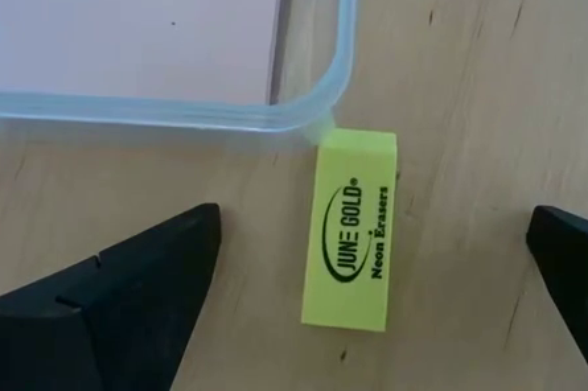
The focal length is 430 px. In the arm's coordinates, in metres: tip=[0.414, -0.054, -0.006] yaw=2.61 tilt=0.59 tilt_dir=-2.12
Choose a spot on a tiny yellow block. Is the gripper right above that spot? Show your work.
Tiny yellow block: at (352, 233)
Where the gripper would land: (374, 231)
Gap right in the picture ≈ -0.006 m
Gap up in the picture ≈ -0.001 m
Picture right, in the arm's axes = (cos(yaw), sin(yaw)) = (cos(2.61), sin(2.61)) = (-0.862, 0.507)
Picture up, in the arm's axes = (-sin(yaw), cos(yaw)) = (-0.507, -0.862)
Move = gap right × picture right + gap up × picture up = -0.006 × (-0.862, 0.507) + (-0.001) × (-0.507, -0.862) = (0.006, -0.002) m
Target = tip + move = (0.414, -0.054) + (0.006, -0.002) = (0.420, -0.056) m
Length of the move = √(0.006² + (-0.002)²) = 0.006 m
Lined up (within 0.02 m)? 0.006 < 0.02, so yes
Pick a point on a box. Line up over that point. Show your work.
Box: at (307, 128)
Where the gripper would land: (374, 231)
Gap right in the picture ≈ -0.017 m
Gap up in the picture ≈ 0.026 m
Picture right, in the arm's axes = (cos(yaw), sin(yaw)) = (cos(2.61), sin(2.61)) = (-0.862, 0.507)
Picture up, in the arm's axes = (-sin(yaw), cos(yaw)) = (-0.507, -0.862)
Move = gap right × picture right + gap up × picture up = -0.017 × (-0.862, 0.507) + 0.026 × (-0.507, -0.862) = (0.001, -0.031) m
Target = tip + move = (0.414, -0.054) + (0.001, -0.031) = (0.415, -0.085) m
Length of the move = √(0.001² + (-0.031)²) = 0.031 m
Already lined up (within 0.02 m)? 0.031 ≥ 0.02, so no
